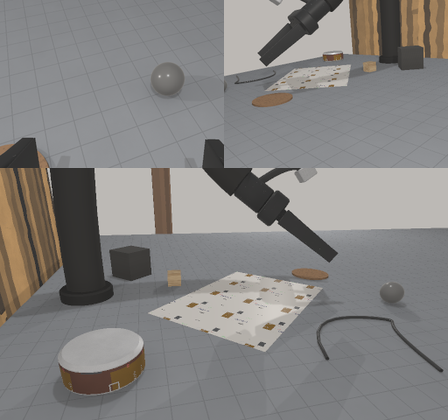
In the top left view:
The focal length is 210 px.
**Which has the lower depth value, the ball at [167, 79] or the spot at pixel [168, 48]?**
The ball at [167, 79], I think.

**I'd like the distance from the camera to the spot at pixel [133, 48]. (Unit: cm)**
Estimated at 31.3 centimetres.

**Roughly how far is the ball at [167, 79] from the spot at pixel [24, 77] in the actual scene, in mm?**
~184 millimetres

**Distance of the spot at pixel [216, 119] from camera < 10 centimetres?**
Nope.

